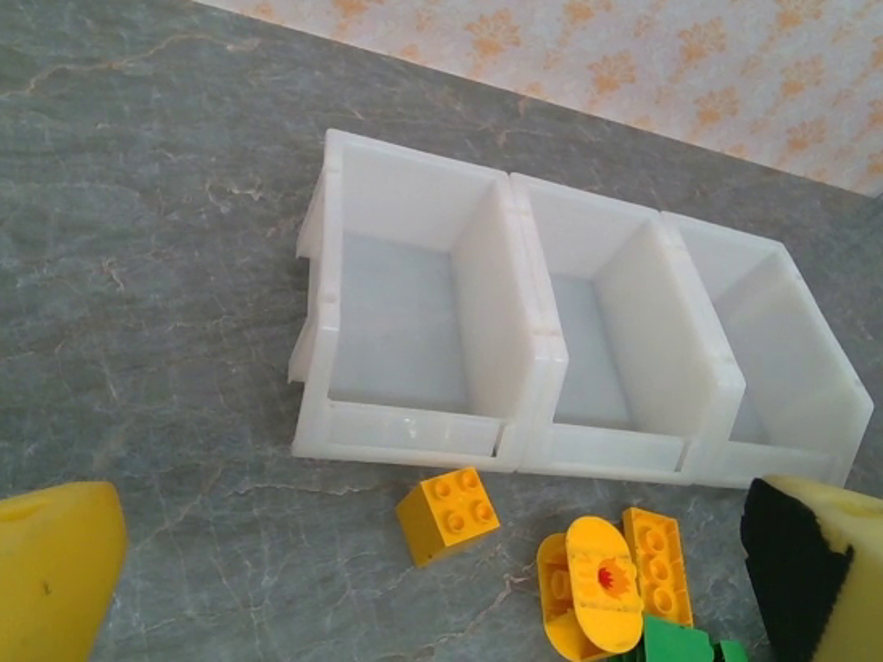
- Compare the yellow brick at (448, 514) with the orange brick at (658, 566): which one is closer to the camera?
= yellow brick
- check: width of the yellow brick at (448, 514) < 2.5 centimetres?
= no
- How far off is the yellow brick at (448, 514) from the orange brick at (658, 566) (centimetres)? Digits only.
= 14.3
